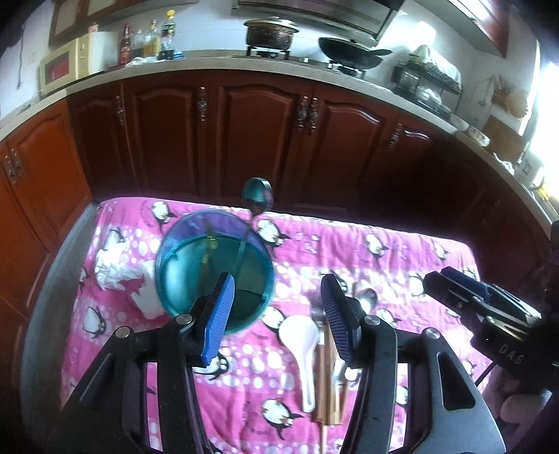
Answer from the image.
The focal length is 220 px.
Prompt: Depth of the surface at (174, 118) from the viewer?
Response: 73.8 cm

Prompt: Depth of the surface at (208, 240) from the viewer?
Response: 23.3 cm

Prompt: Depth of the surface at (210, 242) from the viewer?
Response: 23.4 cm

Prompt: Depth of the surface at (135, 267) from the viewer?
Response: 27.7 cm

